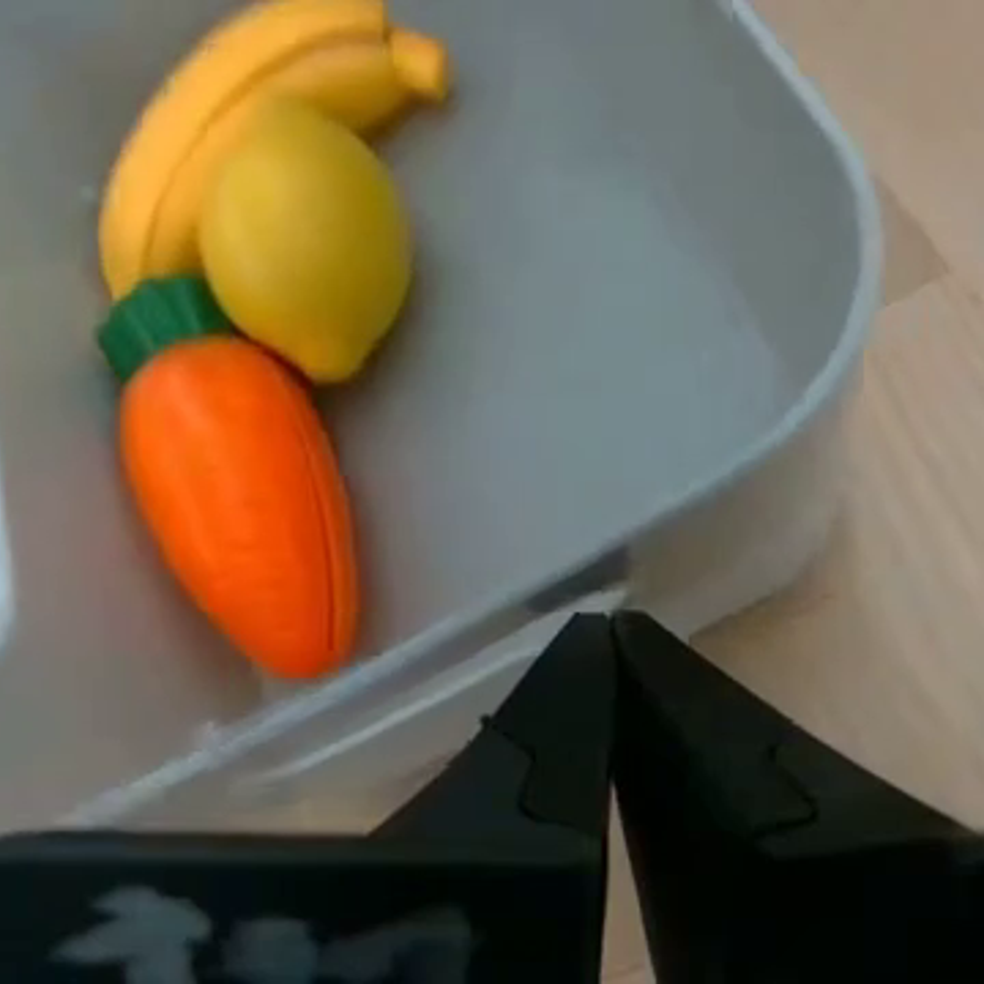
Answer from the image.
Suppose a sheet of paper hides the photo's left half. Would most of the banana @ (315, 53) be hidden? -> yes
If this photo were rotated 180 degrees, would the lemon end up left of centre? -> no
